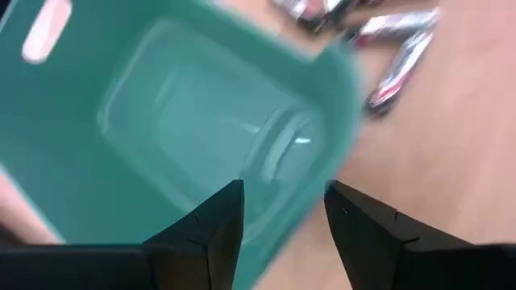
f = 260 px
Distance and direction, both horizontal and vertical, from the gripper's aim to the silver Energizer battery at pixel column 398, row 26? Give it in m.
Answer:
Right by 0.078 metres; up by 0.072 metres
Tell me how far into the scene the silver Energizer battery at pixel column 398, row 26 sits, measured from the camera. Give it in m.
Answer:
0.166 metres
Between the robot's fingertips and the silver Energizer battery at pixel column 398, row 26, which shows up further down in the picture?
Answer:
The robot's fingertips
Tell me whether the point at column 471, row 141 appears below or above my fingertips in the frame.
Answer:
Above
